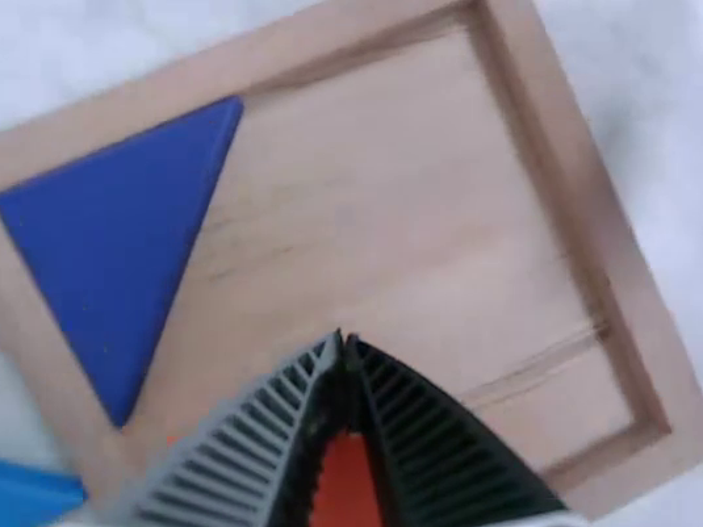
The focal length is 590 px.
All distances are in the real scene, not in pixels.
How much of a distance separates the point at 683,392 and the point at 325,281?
0.262ft

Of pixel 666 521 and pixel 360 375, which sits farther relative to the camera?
pixel 666 521

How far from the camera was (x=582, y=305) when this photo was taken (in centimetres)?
12.5

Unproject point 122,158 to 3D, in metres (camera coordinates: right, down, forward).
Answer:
(-0.042, -0.019, 0.111)

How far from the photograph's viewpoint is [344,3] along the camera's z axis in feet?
0.383

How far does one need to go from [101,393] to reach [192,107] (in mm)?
56

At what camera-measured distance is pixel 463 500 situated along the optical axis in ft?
0.269

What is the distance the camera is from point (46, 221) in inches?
4.34

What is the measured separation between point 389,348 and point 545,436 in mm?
39

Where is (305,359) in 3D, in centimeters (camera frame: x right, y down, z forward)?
(-0.9, 1.8, 11.2)

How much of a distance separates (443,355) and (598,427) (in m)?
0.038

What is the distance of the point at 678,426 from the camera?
12.5 centimetres

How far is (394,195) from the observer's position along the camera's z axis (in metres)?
0.121

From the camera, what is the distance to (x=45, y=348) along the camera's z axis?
113 millimetres

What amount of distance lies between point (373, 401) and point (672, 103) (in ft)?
0.299

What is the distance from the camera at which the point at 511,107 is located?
0.121m

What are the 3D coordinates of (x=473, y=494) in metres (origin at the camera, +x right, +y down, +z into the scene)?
(0.017, 0.032, 0.083)

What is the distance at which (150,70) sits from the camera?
118 mm

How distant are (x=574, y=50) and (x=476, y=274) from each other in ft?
0.171
